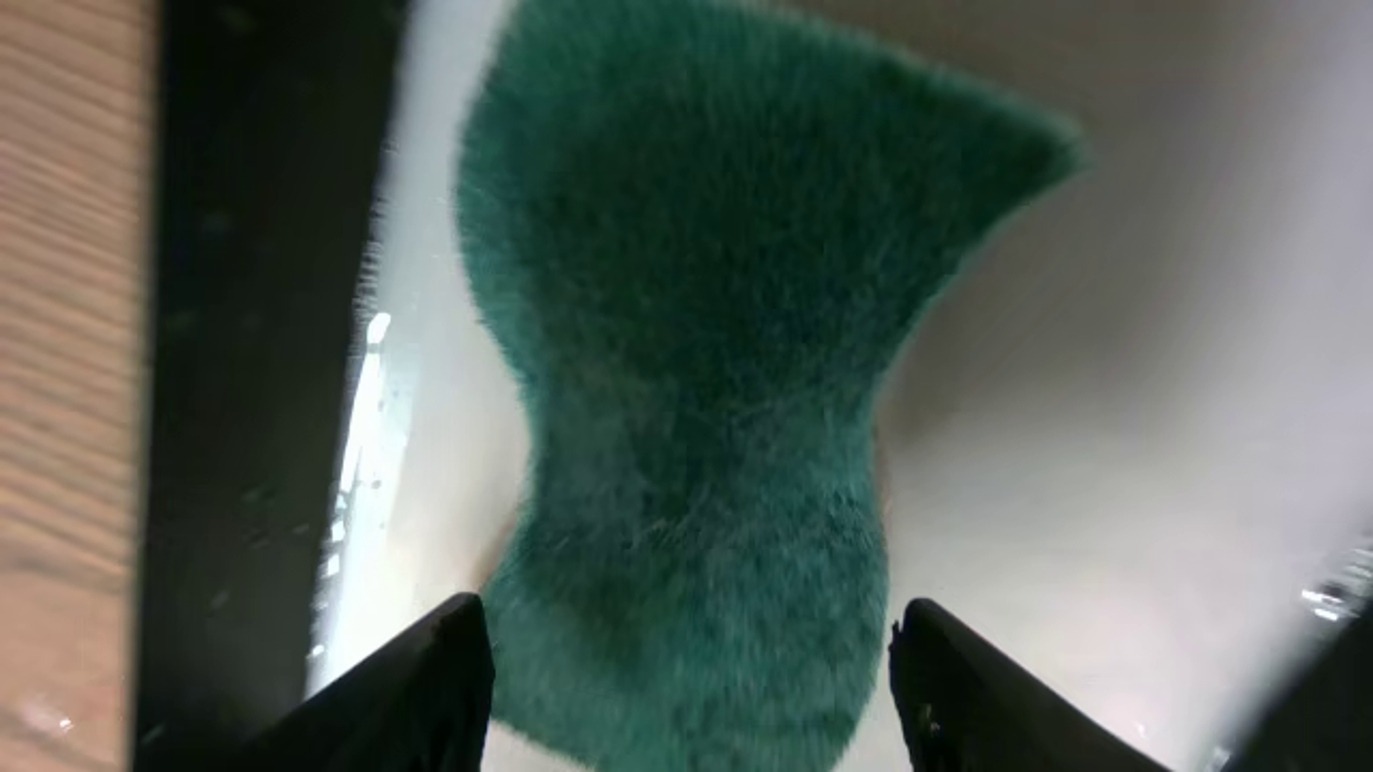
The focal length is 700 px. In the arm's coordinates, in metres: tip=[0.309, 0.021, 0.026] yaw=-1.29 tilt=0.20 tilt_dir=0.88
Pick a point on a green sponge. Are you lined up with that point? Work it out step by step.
Green sponge: at (741, 179)
Going straight down, the gripper lands at: (688, 612)
Error right in the picture ≈ 0.006 m
Error up in the picture ≈ 0.060 m
Picture right, in the arm's axes = (cos(yaw), sin(yaw)) = (cos(-1.29), sin(-1.29)) = (0.277, -0.961)
Picture up, in the arm's axes = (-sin(yaw), cos(yaw)) = (0.961, 0.277)
Move = error right · picture right + error up · picture up = 0.006 · (0.277, -0.961) + 0.060 · (0.961, 0.277) = (0.059, 0.011) m
New position = tip + move = (0.309, 0.021) + (0.059, 0.011) = (0.368, 0.032) m
Length of the move = √(0.059² + 0.011²) = 0.060 m
Lined up (within 0.02 m)? 0.060 ≥ 0.02, so no
